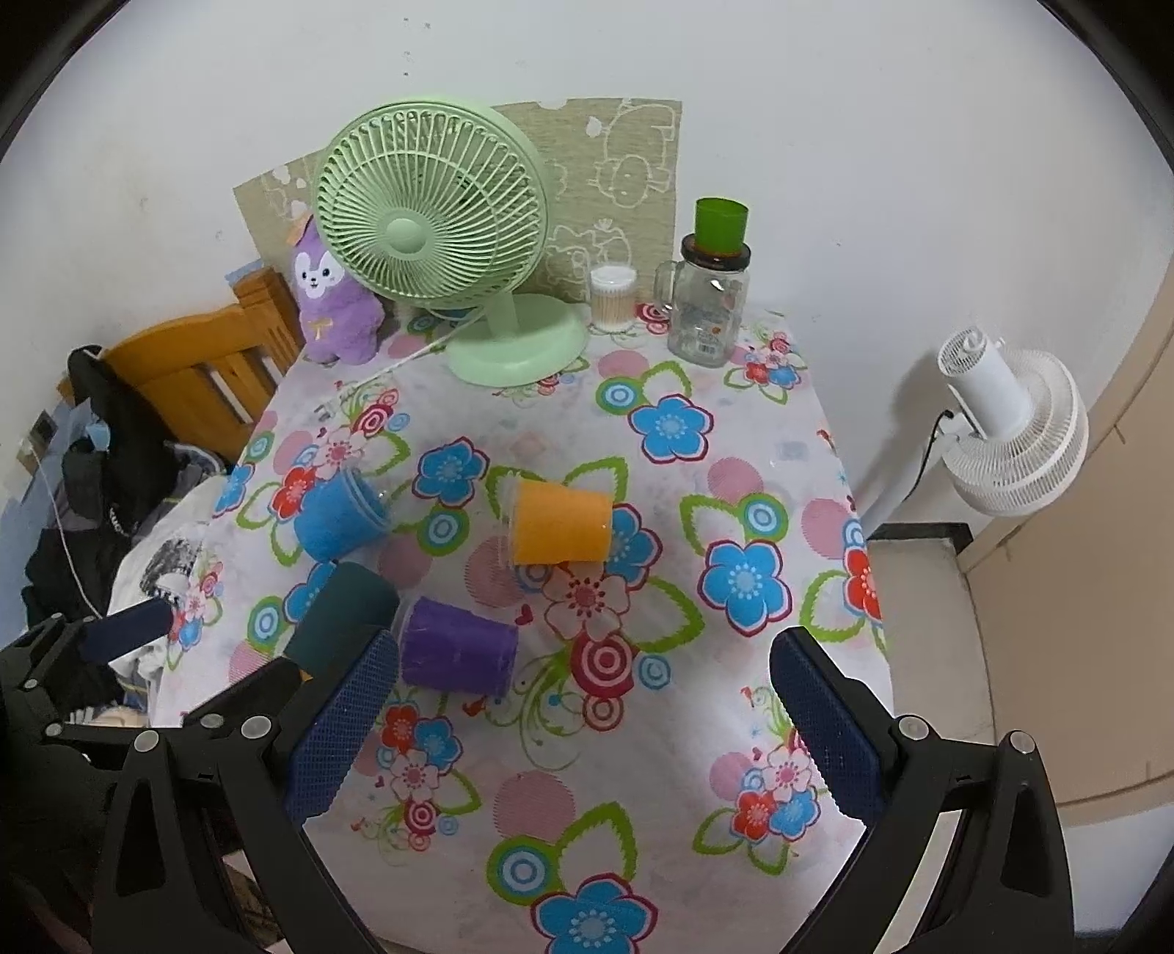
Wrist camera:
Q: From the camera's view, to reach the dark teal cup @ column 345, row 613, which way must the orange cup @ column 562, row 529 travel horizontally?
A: Left
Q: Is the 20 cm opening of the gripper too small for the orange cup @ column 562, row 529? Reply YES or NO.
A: NO
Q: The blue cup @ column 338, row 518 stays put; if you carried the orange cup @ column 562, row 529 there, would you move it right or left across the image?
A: Left
